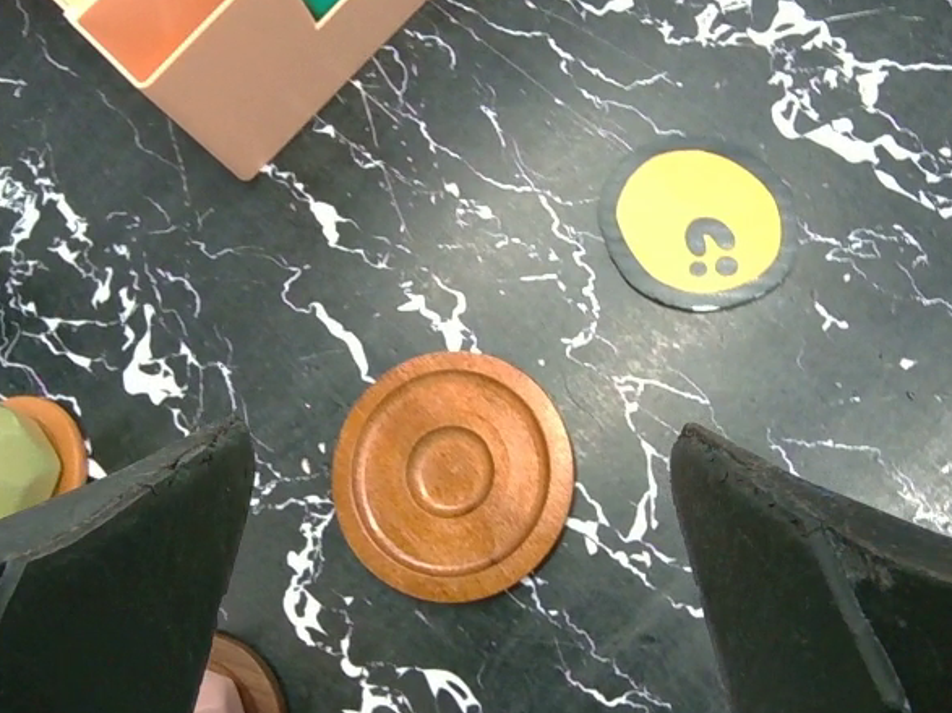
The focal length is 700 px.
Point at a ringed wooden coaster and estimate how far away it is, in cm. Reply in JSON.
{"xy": [451, 475], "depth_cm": 31.4}
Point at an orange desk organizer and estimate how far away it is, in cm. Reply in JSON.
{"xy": [198, 38], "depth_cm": 30.5}
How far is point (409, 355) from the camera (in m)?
0.338
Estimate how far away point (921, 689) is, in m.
0.067
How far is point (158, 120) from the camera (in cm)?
41.2
